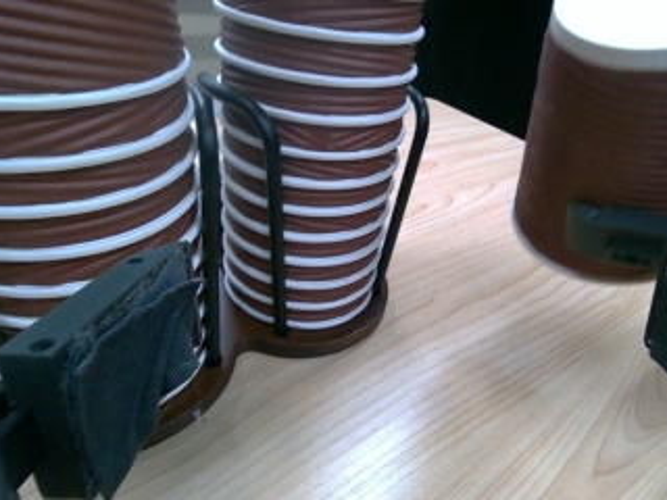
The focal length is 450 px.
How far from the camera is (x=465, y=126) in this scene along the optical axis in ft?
1.928

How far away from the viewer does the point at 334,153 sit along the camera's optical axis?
18.7 cm

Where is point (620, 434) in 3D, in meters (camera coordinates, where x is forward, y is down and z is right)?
(0.215, 0.094, 0.145)

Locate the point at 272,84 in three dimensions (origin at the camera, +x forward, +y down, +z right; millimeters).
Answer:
(176, -64, -23)

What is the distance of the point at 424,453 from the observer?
0.201 meters

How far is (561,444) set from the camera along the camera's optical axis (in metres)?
0.208

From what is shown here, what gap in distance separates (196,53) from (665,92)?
5.386ft

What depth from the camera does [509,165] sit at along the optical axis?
49.2 centimetres

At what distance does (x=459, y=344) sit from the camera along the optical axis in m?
0.258

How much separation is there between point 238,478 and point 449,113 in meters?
0.559

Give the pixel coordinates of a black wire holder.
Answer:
(288, 332)

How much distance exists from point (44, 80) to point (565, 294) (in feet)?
1.016

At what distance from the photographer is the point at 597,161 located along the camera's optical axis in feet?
0.528

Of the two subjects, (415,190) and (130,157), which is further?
(415,190)

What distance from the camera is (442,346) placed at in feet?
0.840

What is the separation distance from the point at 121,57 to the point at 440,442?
0.636 feet

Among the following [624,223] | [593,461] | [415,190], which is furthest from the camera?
[415,190]

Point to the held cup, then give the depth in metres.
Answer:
[632,134], 0.149 metres

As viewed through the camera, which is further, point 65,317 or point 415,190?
point 415,190
